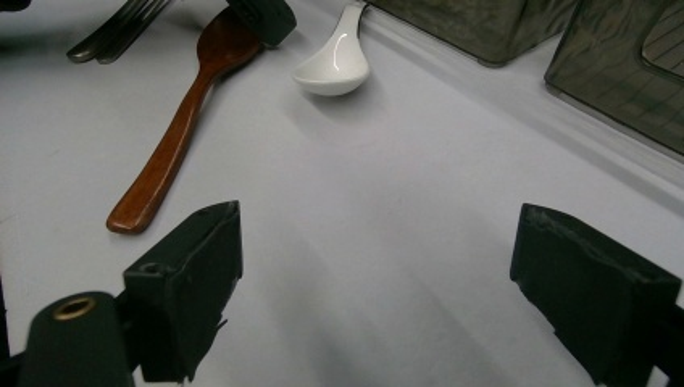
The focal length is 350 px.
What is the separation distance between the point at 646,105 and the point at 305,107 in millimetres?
164

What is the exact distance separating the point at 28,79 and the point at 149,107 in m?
0.106

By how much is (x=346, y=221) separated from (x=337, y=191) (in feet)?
0.057

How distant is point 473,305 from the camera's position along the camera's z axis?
123 mm

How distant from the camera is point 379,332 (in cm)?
11.9

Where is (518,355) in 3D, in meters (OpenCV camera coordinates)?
(0.057, 0.052, 0.111)

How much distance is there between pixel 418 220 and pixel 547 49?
157mm

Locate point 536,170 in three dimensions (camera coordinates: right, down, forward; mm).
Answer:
(89, -11, 159)

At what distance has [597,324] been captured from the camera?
0.218 feet

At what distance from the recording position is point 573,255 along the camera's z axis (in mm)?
72

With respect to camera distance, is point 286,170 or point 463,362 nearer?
point 463,362

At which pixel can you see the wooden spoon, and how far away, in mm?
[173, 137], 180 mm

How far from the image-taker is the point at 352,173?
0.543ft

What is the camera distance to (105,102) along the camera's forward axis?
0.709 feet

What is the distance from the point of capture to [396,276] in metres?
0.132

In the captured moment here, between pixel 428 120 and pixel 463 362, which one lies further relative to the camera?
pixel 428 120

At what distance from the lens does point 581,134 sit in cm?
17.0

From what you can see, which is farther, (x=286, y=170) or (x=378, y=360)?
(x=286, y=170)
